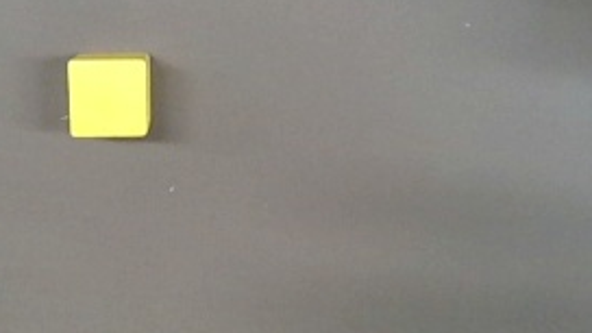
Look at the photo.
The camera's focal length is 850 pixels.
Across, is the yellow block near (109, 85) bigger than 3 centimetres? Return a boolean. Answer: True
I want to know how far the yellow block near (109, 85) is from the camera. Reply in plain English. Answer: The yellow block near (109, 85) has a depth from the camera of 53.3 centimetres.
